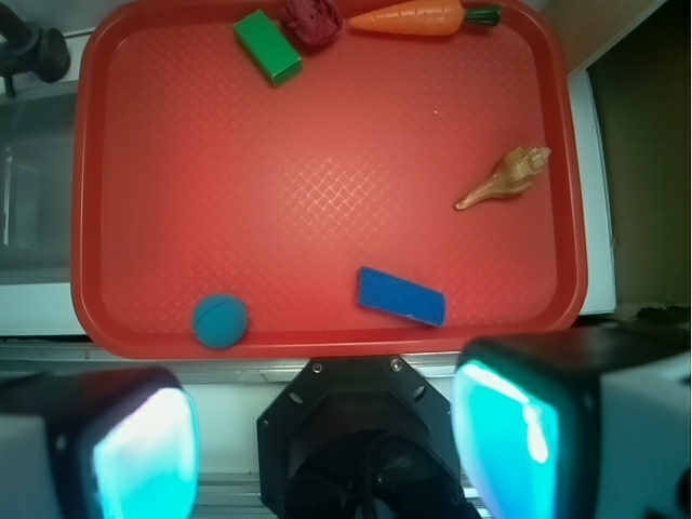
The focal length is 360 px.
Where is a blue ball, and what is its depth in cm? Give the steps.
Pixel: (221, 319)
Edges: (191, 321), (248, 321)
Apparent size = 248 - 191 = 57 px
Physical size ~ 4.3 cm
Distance from the camera = focal length * physical size / apparent size = 360 * 4.3 / 57 = 27.2 cm
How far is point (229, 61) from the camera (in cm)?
30.9
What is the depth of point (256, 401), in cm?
28.9
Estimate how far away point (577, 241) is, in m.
0.289
